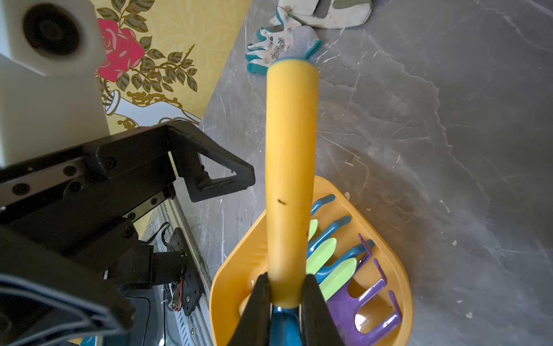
Who is nearer to the camera, the spot at (x=70, y=64) or the box @ (x=397, y=263)? Use a full sentence.
Comparing the spot at (x=70, y=64) and the box @ (x=397, y=263), the smaller distance from the camera belongs to the spot at (x=70, y=64).

I need to know: is the spot at (x=465, y=18) nearer the camera than the spot at (x=58, y=32) is? Yes or no?
no

the depth at the spot at (x=83, y=195)? Use a full sentence.
The estimated depth of the spot at (x=83, y=195) from the camera is 116 mm.

Depth of the spot at (x=291, y=93) from the viewer? Use a full sentence.
The camera sees the spot at (x=291, y=93) at a depth of 72 mm.

Of the spot at (x=172, y=123) and the spot at (x=414, y=139), which has the smaller depth? Use a full sentence.
In the depth comparison of the spot at (x=172, y=123) and the spot at (x=414, y=139), the closer one is the spot at (x=172, y=123).

